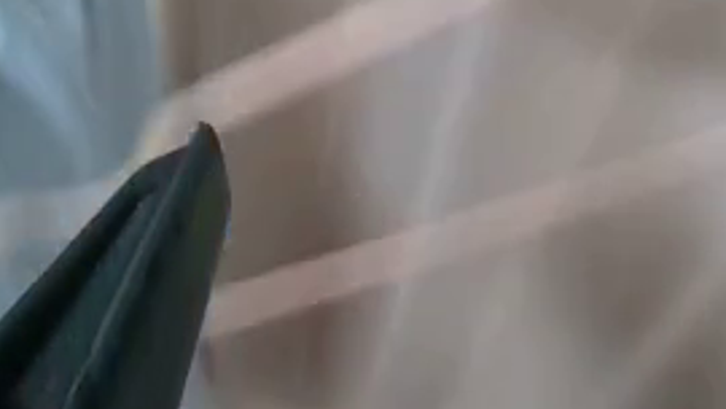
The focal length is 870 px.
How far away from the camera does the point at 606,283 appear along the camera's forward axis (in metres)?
0.667

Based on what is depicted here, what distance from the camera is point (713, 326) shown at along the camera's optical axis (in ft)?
2.225

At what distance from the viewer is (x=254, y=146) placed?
636 mm

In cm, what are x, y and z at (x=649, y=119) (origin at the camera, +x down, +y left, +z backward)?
(-5.4, -18.4, -54.2)

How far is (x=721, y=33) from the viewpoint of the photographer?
488 millimetres

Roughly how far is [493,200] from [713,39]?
19.7 centimetres

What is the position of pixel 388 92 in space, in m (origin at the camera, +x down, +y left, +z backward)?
(-0.072, -0.018, -0.572)

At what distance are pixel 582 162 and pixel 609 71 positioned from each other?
7.9 cm

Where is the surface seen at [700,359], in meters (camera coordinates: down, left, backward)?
(0.133, -0.289, -0.714)

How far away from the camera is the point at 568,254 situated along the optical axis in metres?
0.649

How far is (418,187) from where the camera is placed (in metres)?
0.632

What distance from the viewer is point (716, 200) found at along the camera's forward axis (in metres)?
0.581

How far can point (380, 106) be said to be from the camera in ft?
1.909

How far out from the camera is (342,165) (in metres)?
0.631
